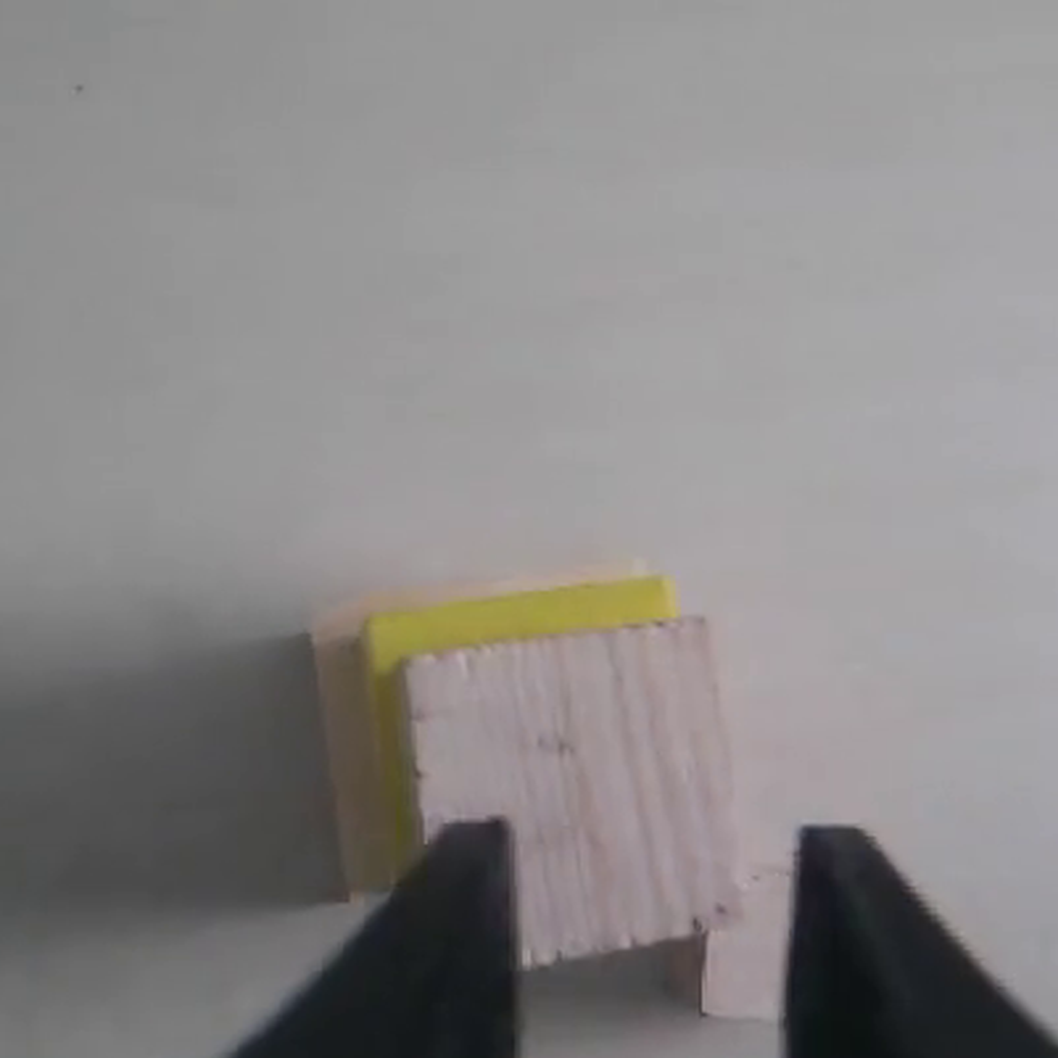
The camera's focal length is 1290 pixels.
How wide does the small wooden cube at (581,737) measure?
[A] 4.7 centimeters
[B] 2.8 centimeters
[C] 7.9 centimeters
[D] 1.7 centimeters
A

